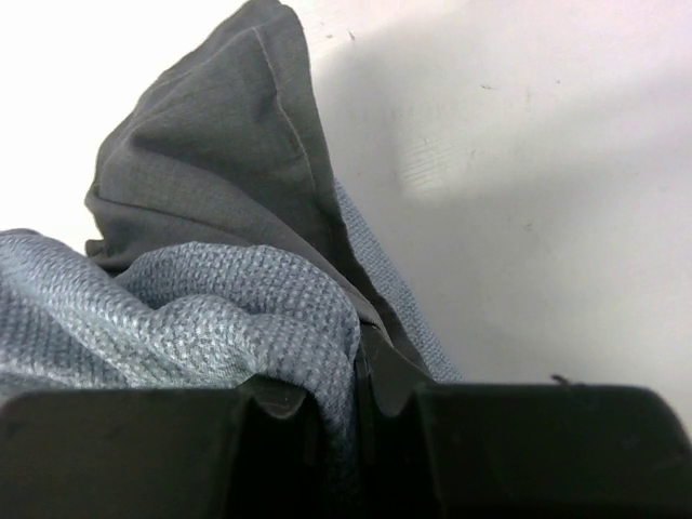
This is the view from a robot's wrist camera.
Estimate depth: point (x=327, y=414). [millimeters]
84 millimeters
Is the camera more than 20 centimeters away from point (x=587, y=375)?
yes
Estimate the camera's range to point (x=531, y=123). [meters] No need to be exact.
0.29 meters
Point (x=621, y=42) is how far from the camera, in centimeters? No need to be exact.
27 centimeters
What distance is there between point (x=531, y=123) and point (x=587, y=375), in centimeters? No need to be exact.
19 centimeters
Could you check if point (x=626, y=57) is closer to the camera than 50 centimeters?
yes
